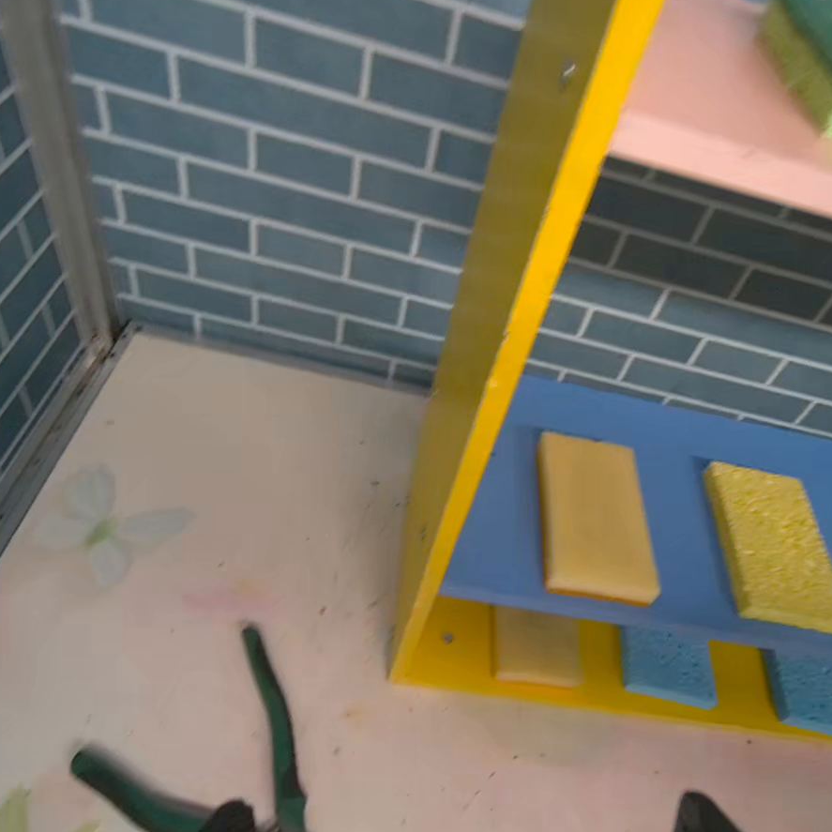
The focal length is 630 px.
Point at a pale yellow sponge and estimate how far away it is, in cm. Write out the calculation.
Position in the image: (597, 537)
Edge pixels: (594, 441), (603, 598)
Span in pixels = sqrt((603 - 594)^2 + (598 - 441)^2) = 157 px
Real span ≈ 11.2 cm
Depth = focal length * real span / span in pixels = 630 * 11.2 / 157 = 44.9 cm
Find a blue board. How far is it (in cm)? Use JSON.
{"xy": [679, 439], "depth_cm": 52.0}
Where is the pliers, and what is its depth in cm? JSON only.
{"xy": [173, 818], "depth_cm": 39.5}
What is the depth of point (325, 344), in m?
0.704
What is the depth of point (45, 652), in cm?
45.4
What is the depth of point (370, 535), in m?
0.573
